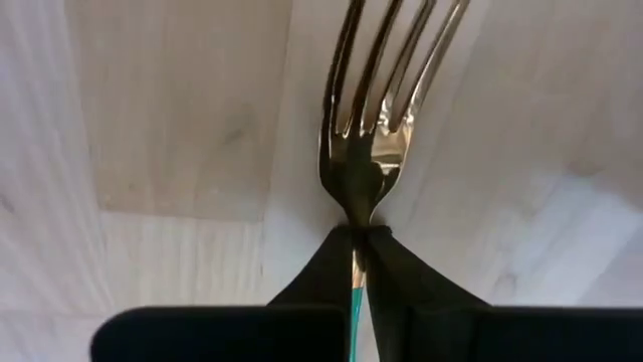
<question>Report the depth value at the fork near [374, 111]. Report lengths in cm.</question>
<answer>~8.1 cm.</answer>
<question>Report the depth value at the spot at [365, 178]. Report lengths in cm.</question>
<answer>~8.9 cm.</answer>
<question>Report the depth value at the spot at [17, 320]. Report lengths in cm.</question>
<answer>~10.4 cm.</answer>
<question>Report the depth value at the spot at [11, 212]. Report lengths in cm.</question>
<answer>~8.6 cm.</answer>
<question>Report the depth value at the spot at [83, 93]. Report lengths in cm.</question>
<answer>~7.3 cm.</answer>
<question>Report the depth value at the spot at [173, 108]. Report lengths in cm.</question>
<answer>~7.6 cm.</answer>
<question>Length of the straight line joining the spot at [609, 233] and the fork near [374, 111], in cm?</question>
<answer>~9.7 cm.</answer>
